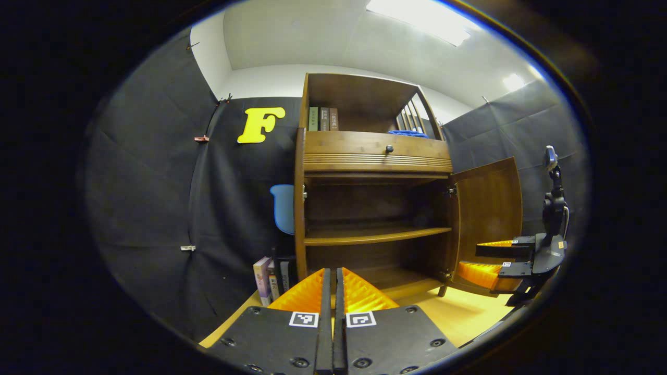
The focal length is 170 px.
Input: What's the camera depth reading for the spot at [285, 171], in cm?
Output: The spot at [285, 171] sits about 89.8 centimetres away.
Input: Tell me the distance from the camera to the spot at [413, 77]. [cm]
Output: I'd say 149.5 centimetres.
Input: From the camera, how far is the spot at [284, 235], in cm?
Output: Close to 83.0 centimetres.
